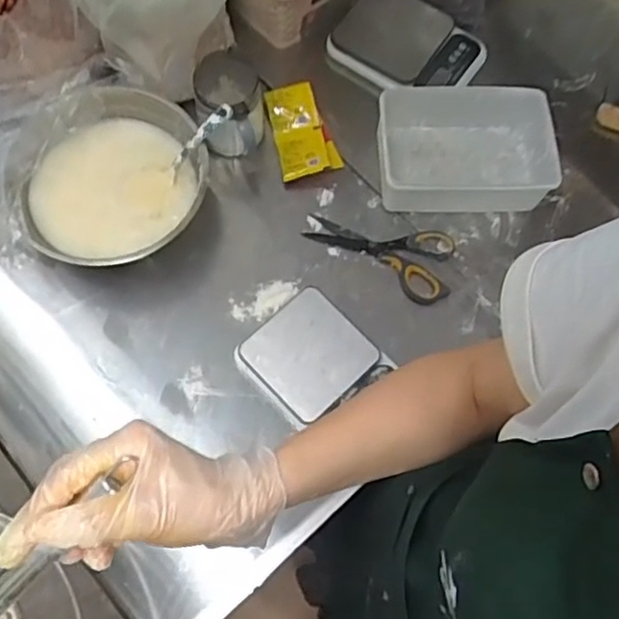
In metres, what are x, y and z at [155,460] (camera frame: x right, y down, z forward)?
(-0.088, 0.087, 0.373)

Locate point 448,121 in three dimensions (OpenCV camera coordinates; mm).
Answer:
(189, -255, 885)

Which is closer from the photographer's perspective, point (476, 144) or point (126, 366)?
point (126, 366)

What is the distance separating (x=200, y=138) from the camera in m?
0.780

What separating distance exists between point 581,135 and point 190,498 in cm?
76.3

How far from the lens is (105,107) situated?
809mm

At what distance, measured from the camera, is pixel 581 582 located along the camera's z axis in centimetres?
29.5

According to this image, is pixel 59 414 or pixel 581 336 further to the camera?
pixel 59 414

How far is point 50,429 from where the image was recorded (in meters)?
0.741

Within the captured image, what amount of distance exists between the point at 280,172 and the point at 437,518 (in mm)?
502

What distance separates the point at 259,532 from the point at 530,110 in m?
0.664

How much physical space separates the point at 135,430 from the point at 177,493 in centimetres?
4.4

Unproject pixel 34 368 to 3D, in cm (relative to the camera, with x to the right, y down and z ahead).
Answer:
(-33.2, 7.1, 78.5)

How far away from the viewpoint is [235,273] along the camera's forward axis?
0.808 metres

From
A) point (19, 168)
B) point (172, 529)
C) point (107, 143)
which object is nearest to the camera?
point (172, 529)

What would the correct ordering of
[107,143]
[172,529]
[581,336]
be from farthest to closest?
[107,143], [172,529], [581,336]

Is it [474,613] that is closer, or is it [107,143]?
[474,613]

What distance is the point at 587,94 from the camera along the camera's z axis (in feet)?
3.038

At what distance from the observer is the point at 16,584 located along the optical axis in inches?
14.18

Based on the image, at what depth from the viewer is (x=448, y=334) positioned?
0.799 metres

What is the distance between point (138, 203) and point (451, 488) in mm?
507

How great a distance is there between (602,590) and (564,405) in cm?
9.5

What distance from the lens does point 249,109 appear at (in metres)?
0.796
